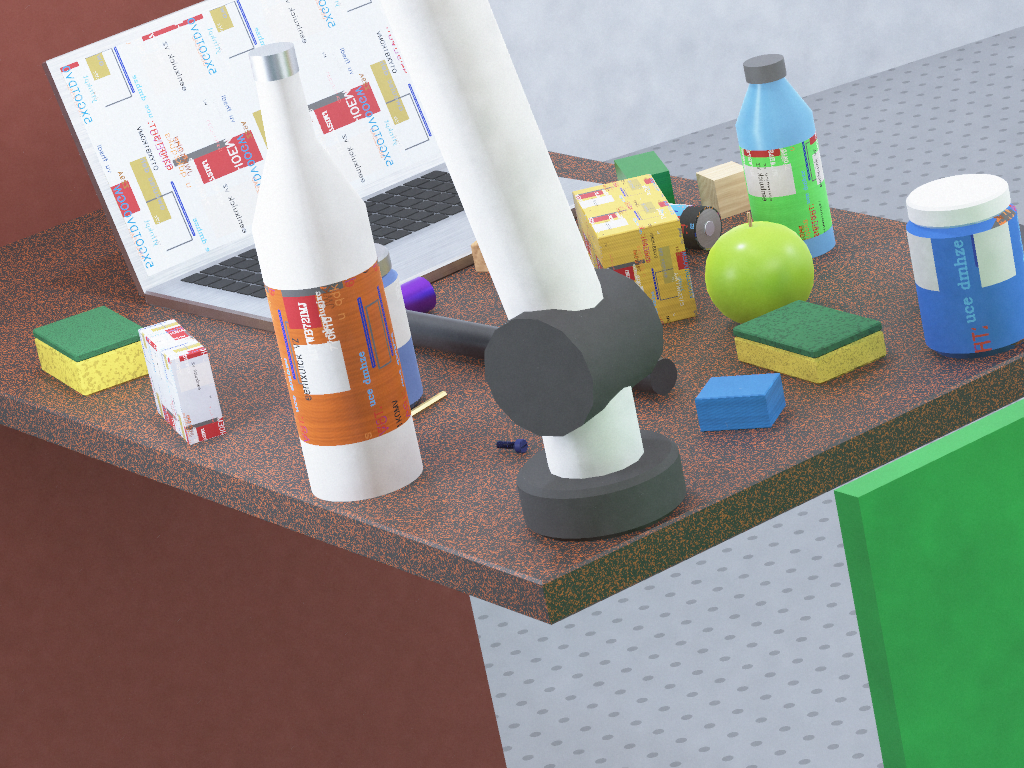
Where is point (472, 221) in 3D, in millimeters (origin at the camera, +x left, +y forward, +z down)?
(24, 2394, -100)

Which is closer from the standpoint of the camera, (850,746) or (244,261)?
(244,261)

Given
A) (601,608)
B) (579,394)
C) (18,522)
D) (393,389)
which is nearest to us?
(579,394)

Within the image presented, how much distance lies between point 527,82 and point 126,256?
9.655 feet

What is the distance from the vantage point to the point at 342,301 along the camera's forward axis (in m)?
2.52

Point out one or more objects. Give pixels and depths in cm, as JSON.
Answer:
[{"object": "box", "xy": [182, 381], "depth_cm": 271.2}, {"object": "bolt", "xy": [515, 445], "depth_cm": 258.0}]

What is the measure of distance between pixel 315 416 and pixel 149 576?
2.998ft

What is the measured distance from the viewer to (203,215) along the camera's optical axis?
121.59 inches

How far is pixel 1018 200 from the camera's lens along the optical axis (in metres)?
5.46

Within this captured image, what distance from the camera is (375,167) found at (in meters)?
3.18

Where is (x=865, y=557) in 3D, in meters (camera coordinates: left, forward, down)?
(-0.188, 2.064, 0.092)

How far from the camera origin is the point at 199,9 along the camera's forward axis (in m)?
3.12

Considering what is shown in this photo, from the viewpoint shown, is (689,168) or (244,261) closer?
(244,261)

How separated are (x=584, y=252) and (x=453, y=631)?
127.7 centimetres

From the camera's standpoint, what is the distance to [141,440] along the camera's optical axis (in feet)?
9.04

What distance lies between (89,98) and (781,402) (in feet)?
2.44

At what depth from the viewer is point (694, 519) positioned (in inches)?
95.75

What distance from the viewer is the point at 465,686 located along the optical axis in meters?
3.65
